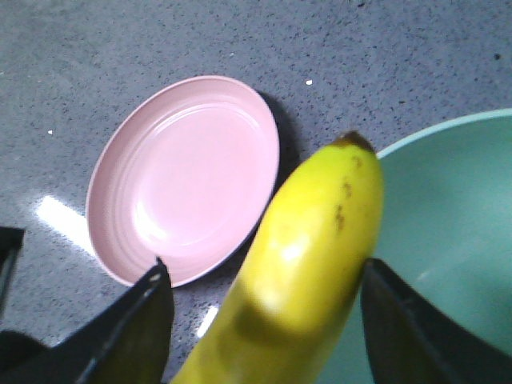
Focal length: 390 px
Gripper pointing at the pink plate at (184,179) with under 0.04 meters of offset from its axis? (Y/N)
N
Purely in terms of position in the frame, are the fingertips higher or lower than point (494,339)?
In the frame, the fingertips appear higher than point (494,339).
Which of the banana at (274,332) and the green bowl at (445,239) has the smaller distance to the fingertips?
The banana — that one's closer.
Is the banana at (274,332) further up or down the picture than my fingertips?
The banana at (274,332) is further down in the picture.
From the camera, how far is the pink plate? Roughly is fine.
It's about 0.37 meters away.
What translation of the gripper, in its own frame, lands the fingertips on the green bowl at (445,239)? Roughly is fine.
Shift 0.11 meters right, 0.04 meters down and 0.10 meters forward.
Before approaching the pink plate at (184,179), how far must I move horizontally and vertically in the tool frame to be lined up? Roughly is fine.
Go 0.07 meters left and 0.05 meters down.
